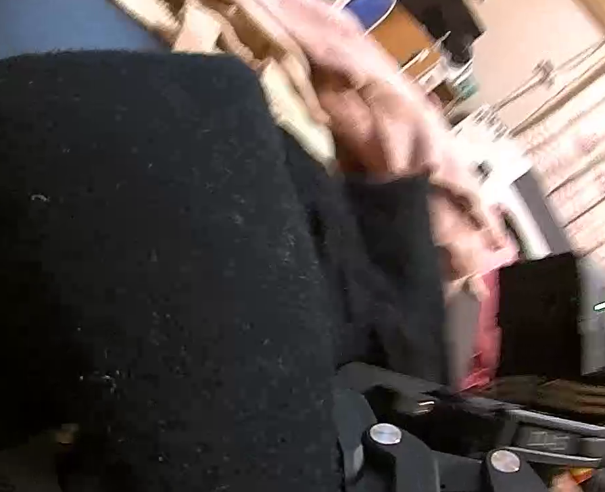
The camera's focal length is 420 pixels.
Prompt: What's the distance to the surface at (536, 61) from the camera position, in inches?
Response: 94.6 inches

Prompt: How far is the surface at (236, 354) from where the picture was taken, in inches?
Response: 2.8 inches

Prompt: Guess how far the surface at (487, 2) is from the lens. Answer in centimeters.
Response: 237.5 centimeters

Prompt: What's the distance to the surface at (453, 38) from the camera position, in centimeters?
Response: 222.5 centimeters

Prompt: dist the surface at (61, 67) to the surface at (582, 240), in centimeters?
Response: 310.7 centimeters

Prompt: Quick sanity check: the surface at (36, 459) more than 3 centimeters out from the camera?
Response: yep

